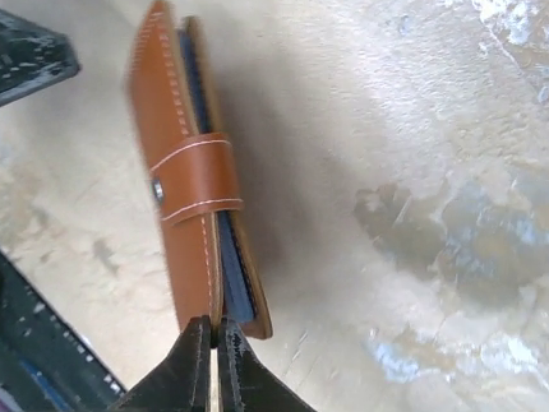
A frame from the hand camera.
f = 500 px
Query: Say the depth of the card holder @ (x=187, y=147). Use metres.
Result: about 0.139m
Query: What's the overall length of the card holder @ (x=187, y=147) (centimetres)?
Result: about 9.3cm
